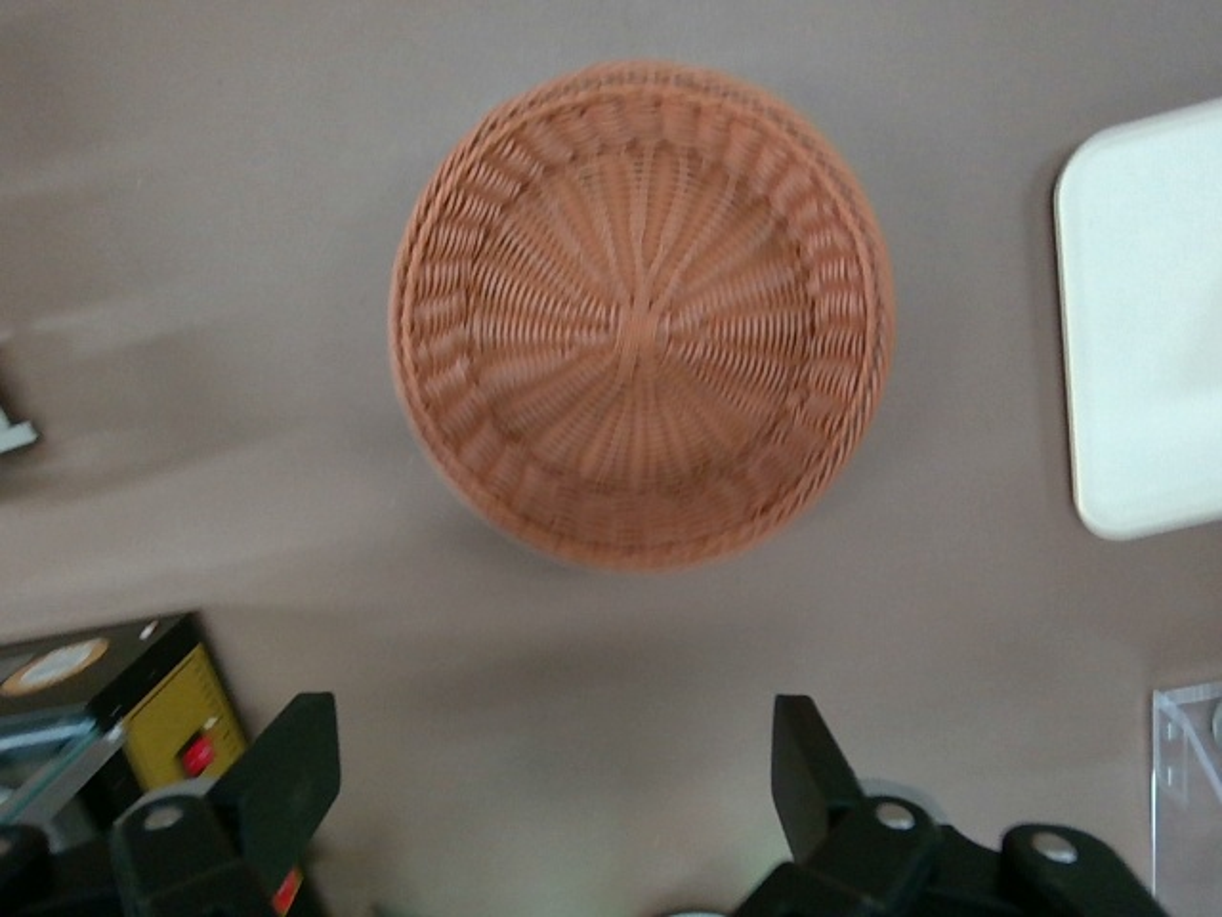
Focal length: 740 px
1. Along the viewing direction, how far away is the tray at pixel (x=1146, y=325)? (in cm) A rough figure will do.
48 cm
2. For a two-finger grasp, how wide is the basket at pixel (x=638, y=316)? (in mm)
288 mm
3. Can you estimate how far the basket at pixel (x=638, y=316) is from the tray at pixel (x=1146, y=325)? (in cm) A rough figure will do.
33 cm
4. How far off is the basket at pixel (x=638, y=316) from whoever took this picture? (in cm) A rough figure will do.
47 cm
